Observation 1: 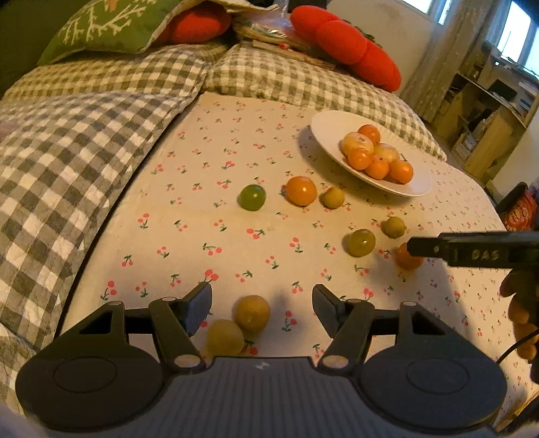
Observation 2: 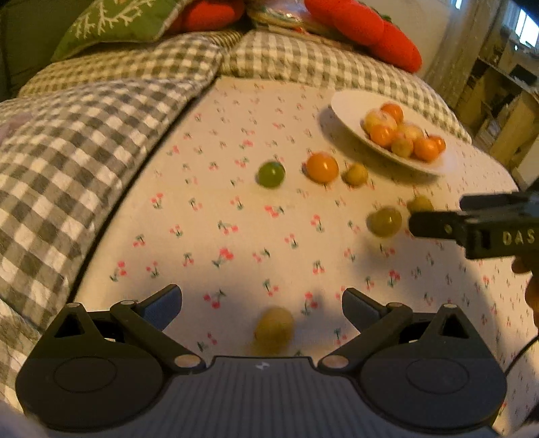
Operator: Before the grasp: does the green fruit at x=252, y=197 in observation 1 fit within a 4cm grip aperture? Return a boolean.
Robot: true
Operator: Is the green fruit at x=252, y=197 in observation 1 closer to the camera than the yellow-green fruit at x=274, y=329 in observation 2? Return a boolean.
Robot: false
